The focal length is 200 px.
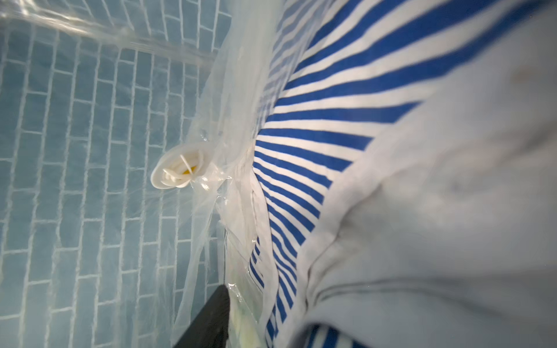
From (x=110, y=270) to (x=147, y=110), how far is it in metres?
0.41

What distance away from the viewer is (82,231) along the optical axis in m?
0.48

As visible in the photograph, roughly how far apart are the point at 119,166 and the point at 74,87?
0.695 ft

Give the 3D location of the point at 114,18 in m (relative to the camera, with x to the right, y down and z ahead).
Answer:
(-0.424, -0.384, 0.500)

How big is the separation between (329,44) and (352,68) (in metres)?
0.02

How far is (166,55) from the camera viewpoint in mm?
590

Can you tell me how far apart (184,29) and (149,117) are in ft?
0.81

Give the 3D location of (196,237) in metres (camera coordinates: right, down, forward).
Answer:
(-0.246, 0.163, 0.576)

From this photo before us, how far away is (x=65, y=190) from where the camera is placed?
1.544 feet

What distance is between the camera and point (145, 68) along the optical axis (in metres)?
0.57

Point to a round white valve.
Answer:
(180, 172)

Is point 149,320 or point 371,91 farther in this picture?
point 149,320

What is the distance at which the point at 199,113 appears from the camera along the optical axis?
0.60 m

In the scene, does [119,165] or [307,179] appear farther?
[119,165]

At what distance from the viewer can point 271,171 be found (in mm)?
162

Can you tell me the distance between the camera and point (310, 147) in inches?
4.49

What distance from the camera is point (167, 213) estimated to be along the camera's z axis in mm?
553

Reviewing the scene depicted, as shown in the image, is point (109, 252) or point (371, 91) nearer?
point (371, 91)
